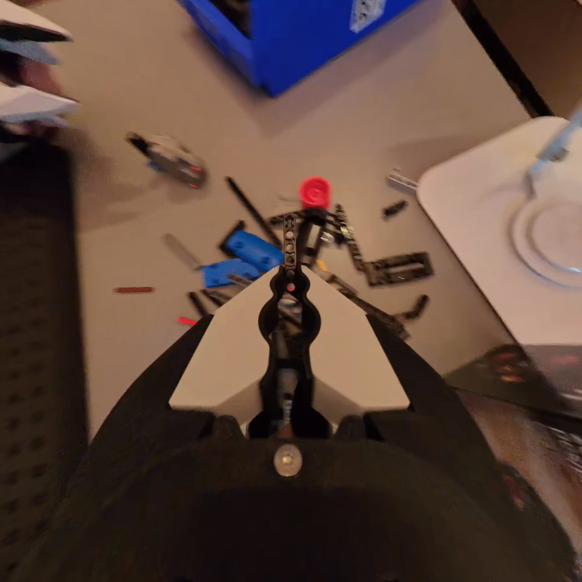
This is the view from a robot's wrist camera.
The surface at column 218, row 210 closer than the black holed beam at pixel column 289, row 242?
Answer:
No
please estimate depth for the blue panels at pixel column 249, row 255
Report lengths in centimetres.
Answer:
23.4cm
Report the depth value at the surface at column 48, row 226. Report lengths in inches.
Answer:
10.4in
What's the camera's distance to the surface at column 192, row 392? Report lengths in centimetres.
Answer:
6.6cm
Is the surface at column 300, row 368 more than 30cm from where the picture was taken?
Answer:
No
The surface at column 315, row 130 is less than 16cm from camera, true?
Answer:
No
